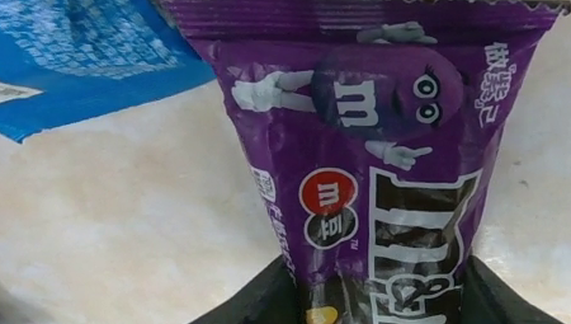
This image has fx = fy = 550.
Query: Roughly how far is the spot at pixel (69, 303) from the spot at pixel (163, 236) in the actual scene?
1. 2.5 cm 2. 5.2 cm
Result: 2. 5.2 cm
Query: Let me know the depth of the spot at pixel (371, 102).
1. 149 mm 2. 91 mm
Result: 2. 91 mm
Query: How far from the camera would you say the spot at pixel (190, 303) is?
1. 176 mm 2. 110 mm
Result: 1. 176 mm
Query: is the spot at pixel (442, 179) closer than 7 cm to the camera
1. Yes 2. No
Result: 2. No
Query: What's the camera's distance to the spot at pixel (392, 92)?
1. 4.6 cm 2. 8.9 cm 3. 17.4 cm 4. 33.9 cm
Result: 2. 8.9 cm
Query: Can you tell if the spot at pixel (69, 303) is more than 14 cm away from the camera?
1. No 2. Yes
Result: 2. Yes
